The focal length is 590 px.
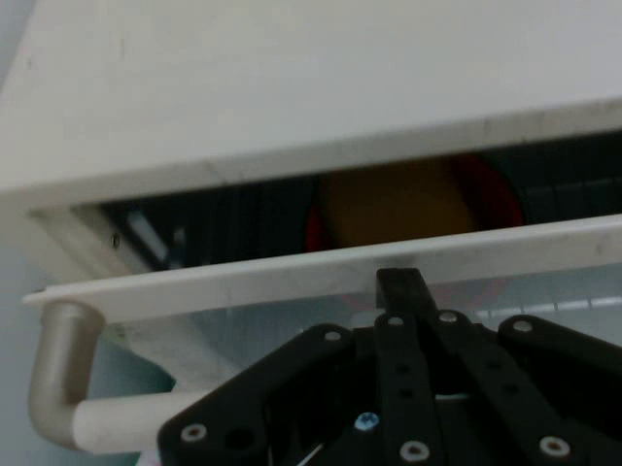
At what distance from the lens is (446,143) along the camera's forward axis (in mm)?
209

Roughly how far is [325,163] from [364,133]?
0.02 m

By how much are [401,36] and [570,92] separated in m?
0.07

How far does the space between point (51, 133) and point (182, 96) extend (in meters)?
0.06

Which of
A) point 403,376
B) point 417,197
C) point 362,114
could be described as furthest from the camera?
point 417,197

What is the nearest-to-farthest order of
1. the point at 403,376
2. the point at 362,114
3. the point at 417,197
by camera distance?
the point at 403,376 → the point at 362,114 → the point at 417,197

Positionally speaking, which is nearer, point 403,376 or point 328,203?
point 403,376

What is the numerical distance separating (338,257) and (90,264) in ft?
0.40

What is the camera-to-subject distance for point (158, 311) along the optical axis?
23.0 centimetres

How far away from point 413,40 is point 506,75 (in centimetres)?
4.1

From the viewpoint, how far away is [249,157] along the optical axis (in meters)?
0.21

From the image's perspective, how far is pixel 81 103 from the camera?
24.9 centimetres

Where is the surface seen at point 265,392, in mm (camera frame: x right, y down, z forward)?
(-9, 33, 121)

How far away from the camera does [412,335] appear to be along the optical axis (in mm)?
138

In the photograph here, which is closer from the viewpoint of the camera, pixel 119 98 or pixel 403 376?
pixel 403 376

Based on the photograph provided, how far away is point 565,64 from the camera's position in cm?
20.4

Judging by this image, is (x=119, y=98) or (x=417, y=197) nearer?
(x=119, y=98)

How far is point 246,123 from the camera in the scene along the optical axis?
221 mm

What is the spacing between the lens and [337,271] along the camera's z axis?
0.684 feet

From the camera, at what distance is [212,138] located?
220 millimetres

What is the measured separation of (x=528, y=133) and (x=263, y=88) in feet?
0.33

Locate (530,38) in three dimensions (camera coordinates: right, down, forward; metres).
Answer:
(0.079, -0.071, 0.215)

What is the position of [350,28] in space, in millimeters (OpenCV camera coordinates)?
(16, -84, 242)
